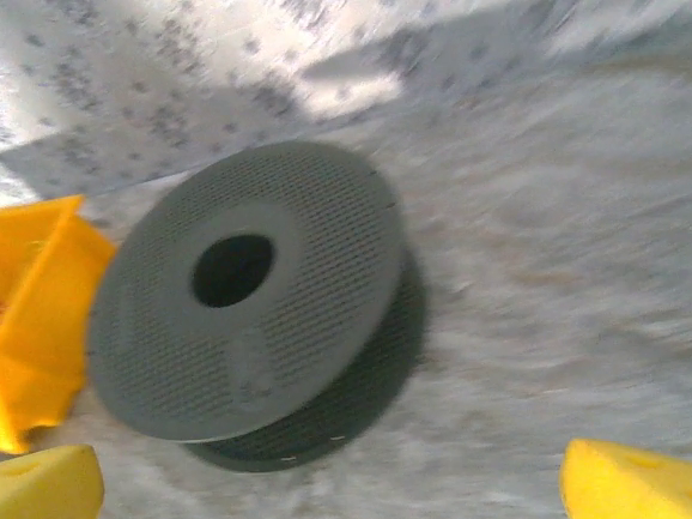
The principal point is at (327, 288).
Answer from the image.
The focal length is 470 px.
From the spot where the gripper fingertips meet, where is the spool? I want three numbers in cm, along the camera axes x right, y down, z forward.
-3.6, -2.0, 14.4

